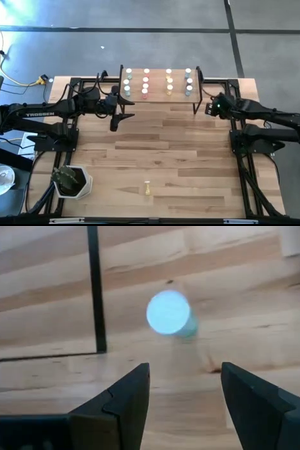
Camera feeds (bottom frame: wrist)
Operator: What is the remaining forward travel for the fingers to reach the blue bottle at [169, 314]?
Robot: Around 1.0 in
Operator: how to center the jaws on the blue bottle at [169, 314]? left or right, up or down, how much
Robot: 0.4 in to the left, then 0.9 in up
